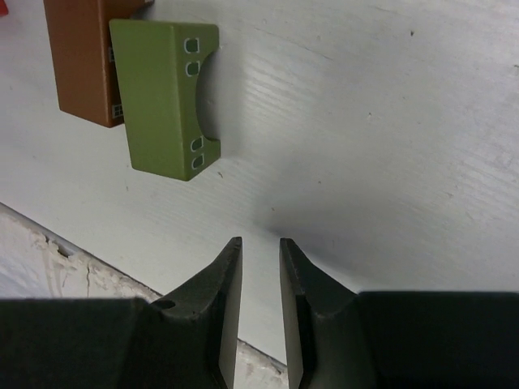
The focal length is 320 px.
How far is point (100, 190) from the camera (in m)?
0.203
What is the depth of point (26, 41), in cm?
17.3
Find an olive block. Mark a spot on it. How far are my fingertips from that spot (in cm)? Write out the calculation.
Where the fingertips would meet: at (262, 238), depth ≈ 14.9 cm
Olive block: at (162, 97), depth ≈ 12.1 cm
Forward = object depth - fingertip depth = 12.1 - 14.9 = -2.8 cm
Right of the fingertips ≈ -3.8 cm
Down from the fingertips ≈ -5.7 cm
Distance = √(forward² + right² + down²) = √((-2.8)² + (-3.8)² + (-5.7)²) = 7.4 cm
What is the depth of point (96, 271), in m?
0.237
